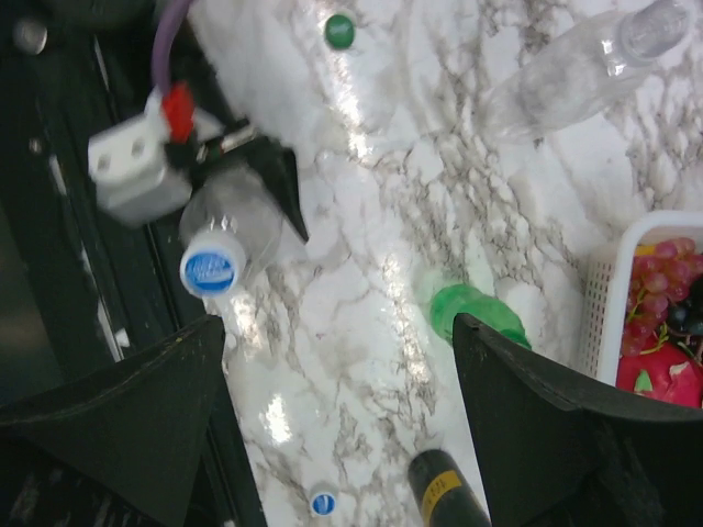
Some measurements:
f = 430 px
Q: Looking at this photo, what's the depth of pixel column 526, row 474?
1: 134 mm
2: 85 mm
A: 2: 85 mm
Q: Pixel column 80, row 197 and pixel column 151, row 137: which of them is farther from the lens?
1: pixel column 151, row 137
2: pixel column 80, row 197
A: 2: pixel column 80, row 197
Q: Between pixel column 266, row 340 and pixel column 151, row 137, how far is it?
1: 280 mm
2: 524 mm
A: 1: 280 mm
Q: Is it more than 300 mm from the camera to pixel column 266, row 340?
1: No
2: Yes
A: 2: Yes
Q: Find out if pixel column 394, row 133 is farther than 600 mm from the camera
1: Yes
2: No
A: 2: No
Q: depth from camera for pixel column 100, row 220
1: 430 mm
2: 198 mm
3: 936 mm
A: 1: 430 mm
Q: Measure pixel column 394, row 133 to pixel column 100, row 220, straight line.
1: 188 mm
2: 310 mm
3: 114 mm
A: 2: 310 mm
